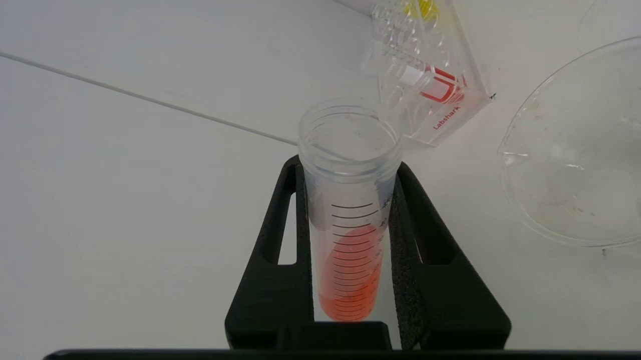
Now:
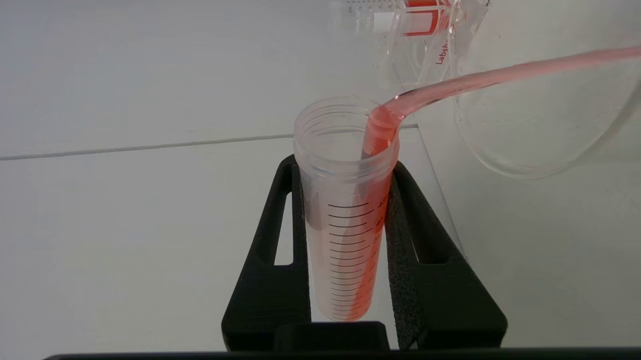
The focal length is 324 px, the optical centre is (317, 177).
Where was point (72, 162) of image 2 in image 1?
[24, 74]
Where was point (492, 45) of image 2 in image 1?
[484, 131]
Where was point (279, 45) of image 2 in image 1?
[286, 51]
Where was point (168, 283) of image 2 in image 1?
[105, 247]
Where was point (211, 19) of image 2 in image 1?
out of view
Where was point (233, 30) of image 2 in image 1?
[247, 17]
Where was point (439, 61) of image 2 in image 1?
[436, 126]
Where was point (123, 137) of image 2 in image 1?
[99, 72]
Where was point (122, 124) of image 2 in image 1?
[101, 58]
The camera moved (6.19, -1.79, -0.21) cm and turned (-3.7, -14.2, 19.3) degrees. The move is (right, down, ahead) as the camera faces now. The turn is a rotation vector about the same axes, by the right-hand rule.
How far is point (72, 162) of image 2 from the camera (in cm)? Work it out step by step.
In image 1: (24, 74)
Lens distortion: small
Without the rotation = (24, 74) rotated by (3.7, 14.2, -19.3) degrees = (125, 146)
Parallax in x = 125 - 72 = 53 px
Pixels from centre = 125 - 317 = -192 px
Depth = (focal length * move right - pixels from centre * move ahead) / parallax = (324 * 6.19 - (-192) * (-0.21)) / 53 = (2005.56 - 40.32) / 53 = 1965.24 / 53 = 37.1 cm
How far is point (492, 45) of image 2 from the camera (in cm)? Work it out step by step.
In image 1: (484, 131)
Lens distortion: small
Without the rotation = (484, 131) rotated by (3.7, 14.2, -19.3) degrees = (570, 21)
Parallax in x = 570 - 492 = 78 px
Pixels from centre = 570 - 317 = 253 px
Depth = (focal length * move right - pixels from centre * move ahead) / parallax = (324 * 6.19 - 253 * (-0.21)) / 78 = (2005.56 - (-53.13)) / 78 = 2058.69 / 78 = 26.4 cm
